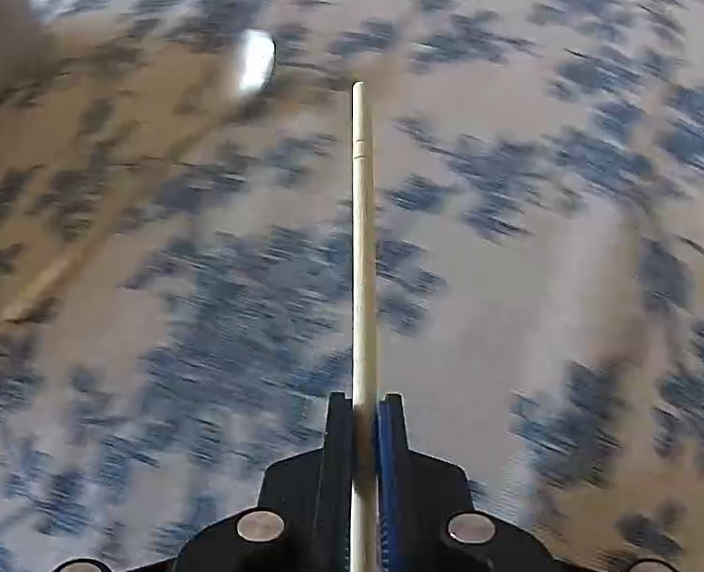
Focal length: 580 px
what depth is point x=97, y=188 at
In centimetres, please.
roughly 20.5 cm
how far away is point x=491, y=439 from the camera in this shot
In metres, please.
roughly 0.139 m
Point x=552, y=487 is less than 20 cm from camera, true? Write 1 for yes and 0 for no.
1
